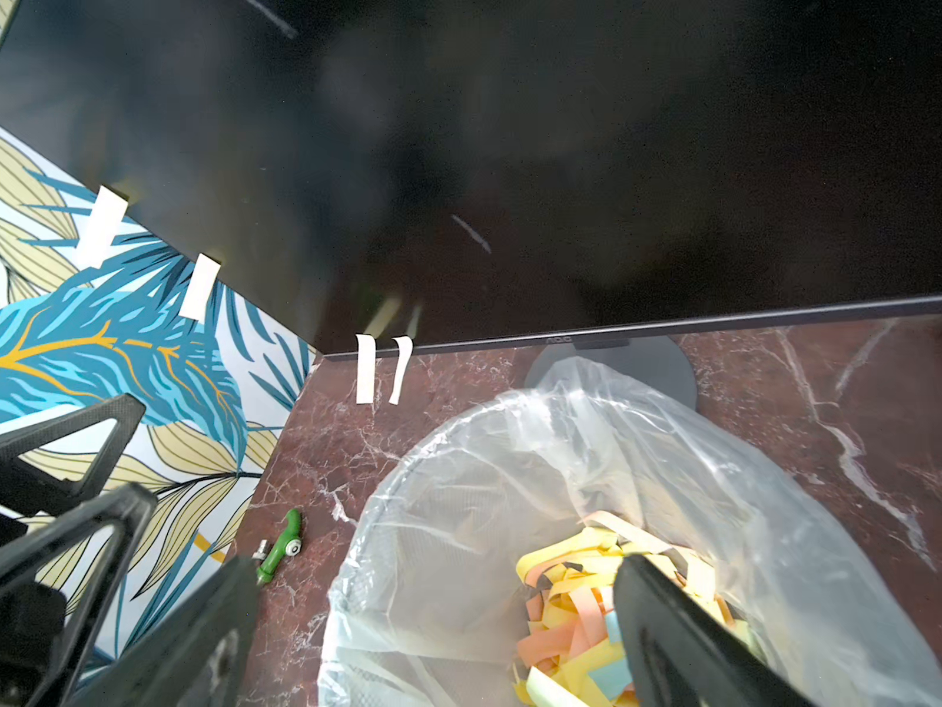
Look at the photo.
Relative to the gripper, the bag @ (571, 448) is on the right.
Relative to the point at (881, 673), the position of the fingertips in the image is higher.
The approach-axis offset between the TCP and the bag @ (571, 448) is 4 in.
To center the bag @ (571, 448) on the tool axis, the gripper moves 3 in to the right and 2 in down.
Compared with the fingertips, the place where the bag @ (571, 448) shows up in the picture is higher.
